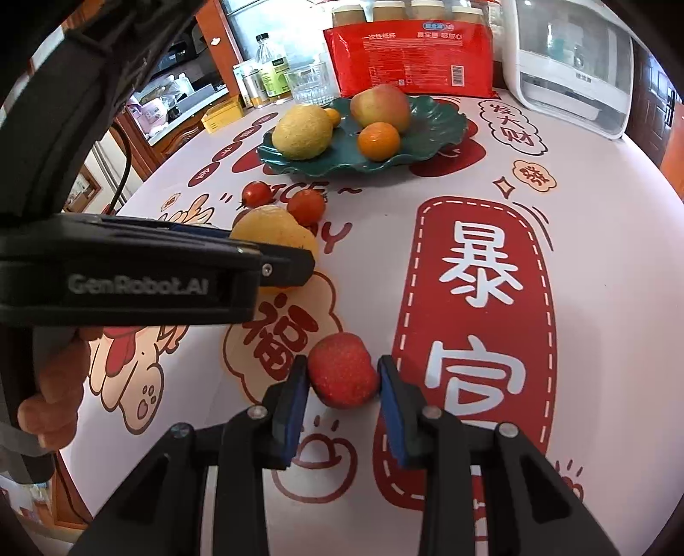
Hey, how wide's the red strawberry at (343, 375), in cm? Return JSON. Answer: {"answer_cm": 2.8}
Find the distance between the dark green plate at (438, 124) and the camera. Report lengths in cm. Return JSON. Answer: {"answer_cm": 23.0}
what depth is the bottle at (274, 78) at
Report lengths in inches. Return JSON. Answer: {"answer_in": 16.7}
